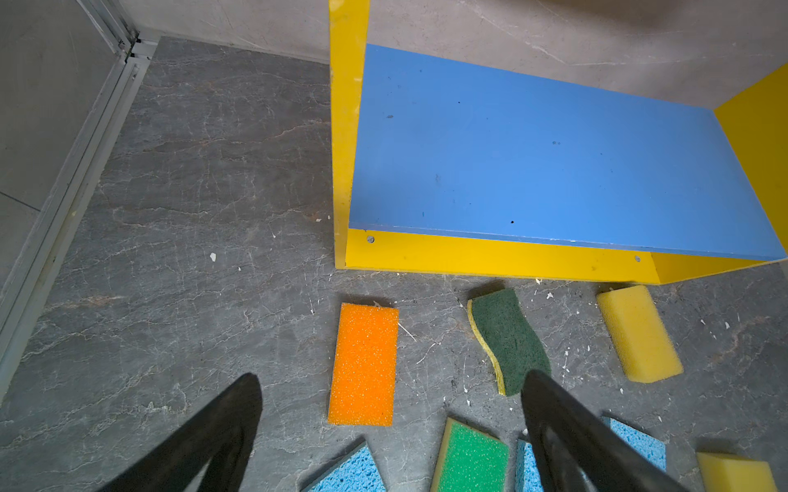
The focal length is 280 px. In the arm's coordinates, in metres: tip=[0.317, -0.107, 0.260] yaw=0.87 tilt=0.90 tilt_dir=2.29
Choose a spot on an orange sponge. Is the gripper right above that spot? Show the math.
Orange sponge: at (365, 363)
Going straight down, the gripper lands at: (354, 374)
Gap right in the image ≈ 0.011 m
Gap up in the image ≈ 0.010 m
Image right, in the arm's axes = (cos(yaw), sin(yaw)) = (cos(0.87), sin(0.87)) = (0.645, 0.764)
Image up, in the arm's axes = (-sin(yaw), cos(yaw)) = (-0.764, 0.645)
Move = gap right × image right + gap up × image up = 0.011 × (0.645, 0.764) + 0.010 × (-0.764, 0.645) = (-0.001, 0.015) m
Target = tip + move = (0.317, -0.107) + (-0.001, 0.015) = (0.316, -0.092) m
Distance to move = √((-0.001)² + 0.015²) = 0.015 m
Lined up (within 0.02 m)? 0.015 < 0.02, so yes
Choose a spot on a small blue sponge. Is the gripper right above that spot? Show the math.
Small blue sponge: at (354, 474)
Going straight down, the gripper lands at: (354, 374)
Gap right in the image ≈ 0.004 m
Gap up in the image ≈ -0.086 m
Image right, in the arm's axes = (cos(yaw), sin(yaw)) = (cos(0.87), sin(0.87)) = (0.645, 0.764)
Image up, in the arm's axes = (-sin(yaw), cos(yaw)) = (-0.764, 0.645)
Move = gap right × image right + gap up × image up = 0.004 × (0.645, 0.764) + (-0.086) × (-0.764, 0.645) = (0.068, -0.052) m
Target = tip + move = (0.317, -0.107) + (0.068, -0.052) = (0.385, -0.159) m
Distance to move = √(0.068² + (-0.052)²) = 0.086 m
Lined up (within 0.02 m)? 0.086 ≥ 0.02, so no
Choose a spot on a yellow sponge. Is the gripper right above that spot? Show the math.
Yellow sponge: at (641, 340)
Going straight down, the gripper lands at: (354, 374)
Gap right in the image ≈ 0.380 m
Gap up in the image ≈ 0.034 m
Image right, in the arm's axes = (cos(yaw), sin(yaw)) = (cos(0.87), sin(0.87)) = (0.645, 0.764)
Image up, in the arm's axes = (-sin(yaw), cos(yaw)) = (-0.764, 0.645)
Move = gap right × image right + gap up × image up = 0.380 × (0.645, 0.764) + 0.034 × (-0.764, 0.645) = (0.219, 0.312) m
Target = tip + move = (0.317, -0.107) + (0.219, 0.312) = (0.536, 0.205) m
Distance to move = √(0.219² + 0.312²) = 0.381 m
Lined up (within 0.02 m)? 0.381 ≥ 0.02, so no
